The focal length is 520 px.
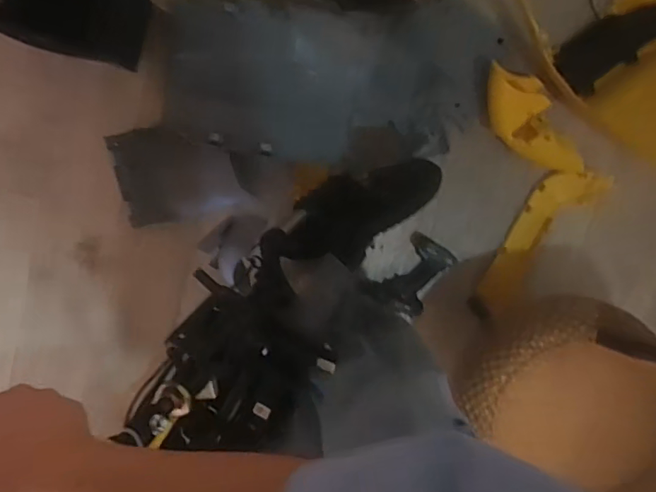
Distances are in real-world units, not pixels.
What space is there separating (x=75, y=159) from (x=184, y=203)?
32.6cm

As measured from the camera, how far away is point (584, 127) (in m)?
1.256

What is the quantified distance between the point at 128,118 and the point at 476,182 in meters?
0.884

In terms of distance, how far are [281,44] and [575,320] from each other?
831 mm

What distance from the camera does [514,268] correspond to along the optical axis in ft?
4.211

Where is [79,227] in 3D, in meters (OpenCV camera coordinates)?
(-0.639, -0.046, 1.302)

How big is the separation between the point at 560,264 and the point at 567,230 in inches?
3.81

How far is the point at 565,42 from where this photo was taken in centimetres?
127.0

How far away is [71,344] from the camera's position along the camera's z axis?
133.5 cm

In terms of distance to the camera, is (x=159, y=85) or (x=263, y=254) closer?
(x=263, y=254)

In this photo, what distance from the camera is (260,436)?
3.723 ft

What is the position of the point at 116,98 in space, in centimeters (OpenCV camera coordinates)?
(-51.7, -36.0, 124.0)

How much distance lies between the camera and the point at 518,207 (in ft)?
4.257

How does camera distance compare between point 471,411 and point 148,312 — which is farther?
point 148,312

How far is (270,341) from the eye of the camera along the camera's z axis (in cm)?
113.7

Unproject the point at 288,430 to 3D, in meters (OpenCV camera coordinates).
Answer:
(-0.086, 0.399, 1.116)

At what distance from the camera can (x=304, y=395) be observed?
1.128m

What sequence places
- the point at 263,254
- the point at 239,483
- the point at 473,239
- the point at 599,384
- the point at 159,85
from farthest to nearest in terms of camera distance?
the point at 473,239 > the point at 159,85 > the point at 599,384 > the point at 263,254 > the point at 239,483

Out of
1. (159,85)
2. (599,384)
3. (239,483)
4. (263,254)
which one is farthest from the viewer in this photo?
(159,85)

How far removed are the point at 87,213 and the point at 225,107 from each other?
1.531 feet

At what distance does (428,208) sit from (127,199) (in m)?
0.771

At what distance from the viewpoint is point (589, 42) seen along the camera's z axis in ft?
3.988

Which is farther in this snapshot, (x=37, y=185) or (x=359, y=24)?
(x=37, y=185)
